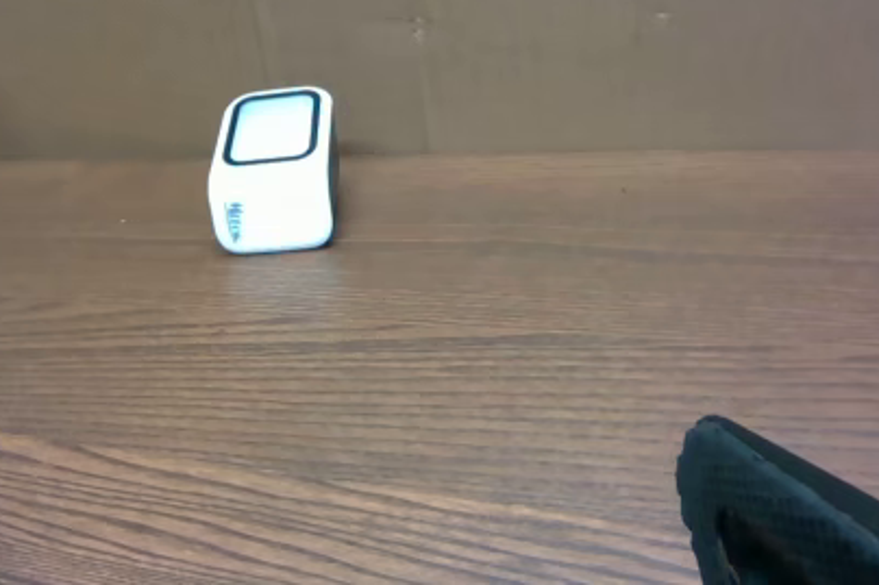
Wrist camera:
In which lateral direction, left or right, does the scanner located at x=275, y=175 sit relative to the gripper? left
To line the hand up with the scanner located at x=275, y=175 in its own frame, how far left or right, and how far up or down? 2.1 in left, 5.1 in down
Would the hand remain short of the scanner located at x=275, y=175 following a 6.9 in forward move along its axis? Yes
